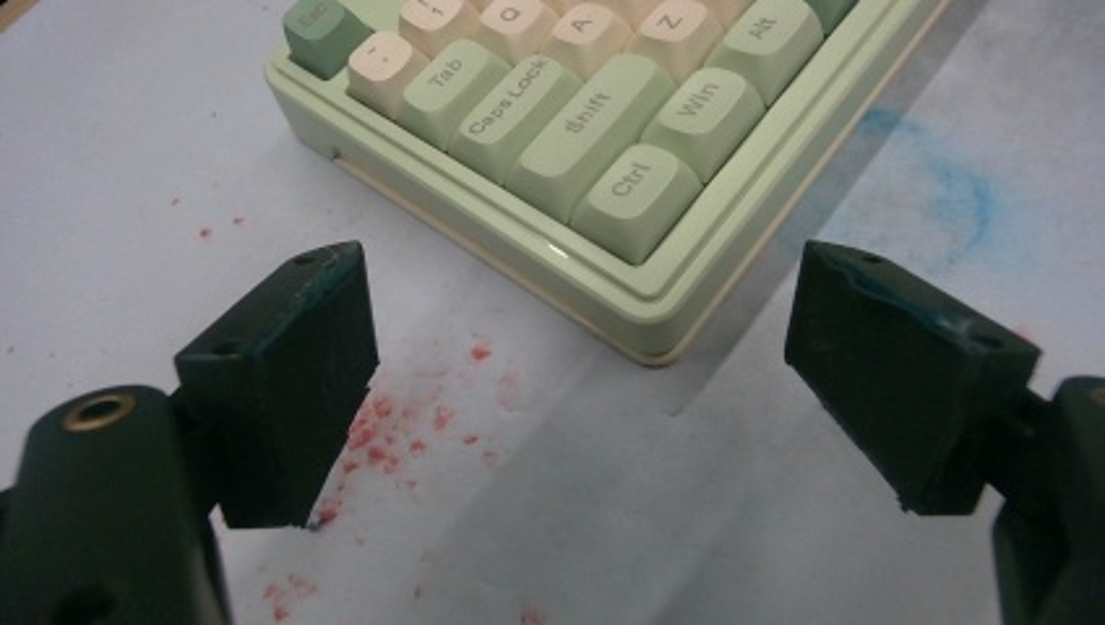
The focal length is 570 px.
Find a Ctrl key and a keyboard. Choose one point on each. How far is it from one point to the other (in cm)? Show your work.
Ctrl key: at (647, 188), depth ≈ 11.0 cm
Keyboard: at (603, 136), depth ≈ 11.8 cm
Offset across the image ≈ 1.5 cm
Depth offset = 11.8 - 11.0 = 0.8 cm
Total distance = sqrt(offset across the image^2 + depth offset^2) = sqrt(1.5^2 + 0.8^2) = 1.7 cm
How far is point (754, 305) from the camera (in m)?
0.124
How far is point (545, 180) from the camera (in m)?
0.116
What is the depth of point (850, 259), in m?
0.088
